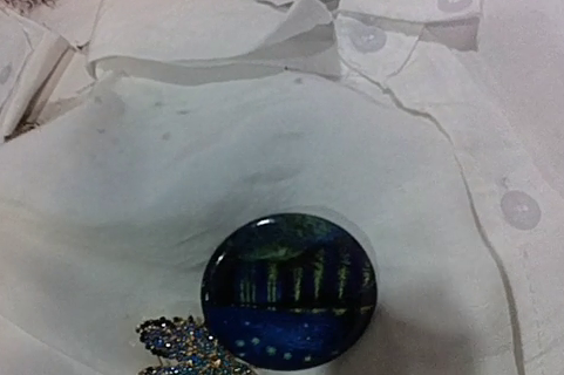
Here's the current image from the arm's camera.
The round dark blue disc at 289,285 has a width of 4.6 centimeters.
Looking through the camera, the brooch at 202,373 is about 10.7 centimeters away.
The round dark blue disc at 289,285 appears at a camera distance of 10.0 centimeters.
